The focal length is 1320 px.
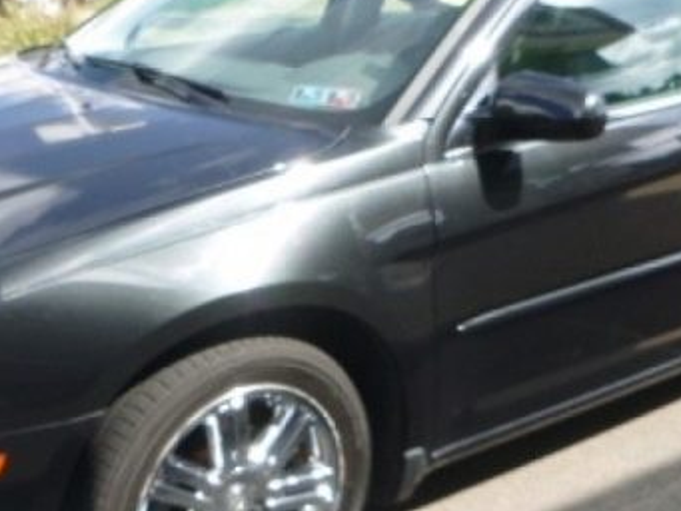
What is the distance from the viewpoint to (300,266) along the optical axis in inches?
113

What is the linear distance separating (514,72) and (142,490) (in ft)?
4.79

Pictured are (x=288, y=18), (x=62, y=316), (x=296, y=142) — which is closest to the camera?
(x=62, y=316)

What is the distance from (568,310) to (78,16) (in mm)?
7907

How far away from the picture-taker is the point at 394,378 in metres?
3.15

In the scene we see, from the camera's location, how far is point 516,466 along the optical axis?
398 cm

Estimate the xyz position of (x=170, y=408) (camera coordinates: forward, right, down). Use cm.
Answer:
(270, -35, 31)

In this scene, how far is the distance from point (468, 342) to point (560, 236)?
0.40 m

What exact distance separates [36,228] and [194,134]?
0.59 m

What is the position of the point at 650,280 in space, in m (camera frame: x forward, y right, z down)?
(3.75, 0.86, 0.07)

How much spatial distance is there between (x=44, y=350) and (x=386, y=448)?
1.02m

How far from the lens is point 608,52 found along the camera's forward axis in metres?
3.71

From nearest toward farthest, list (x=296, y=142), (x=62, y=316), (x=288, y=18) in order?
(x=62, y=316)
(x=296, y=142)
(x=288, y=18)

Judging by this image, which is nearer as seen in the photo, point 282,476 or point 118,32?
point 282,476

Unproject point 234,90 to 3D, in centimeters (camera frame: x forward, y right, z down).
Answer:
(349, -28, -44)

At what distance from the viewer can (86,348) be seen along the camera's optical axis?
259cm

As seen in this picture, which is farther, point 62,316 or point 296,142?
point 296,142

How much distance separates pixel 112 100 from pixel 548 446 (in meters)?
1.71

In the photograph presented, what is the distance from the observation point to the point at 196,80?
3595mm

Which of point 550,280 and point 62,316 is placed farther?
point 550,280

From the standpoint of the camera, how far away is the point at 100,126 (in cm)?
324

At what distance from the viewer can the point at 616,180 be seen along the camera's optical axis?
357 centimetres

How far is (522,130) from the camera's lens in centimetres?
322
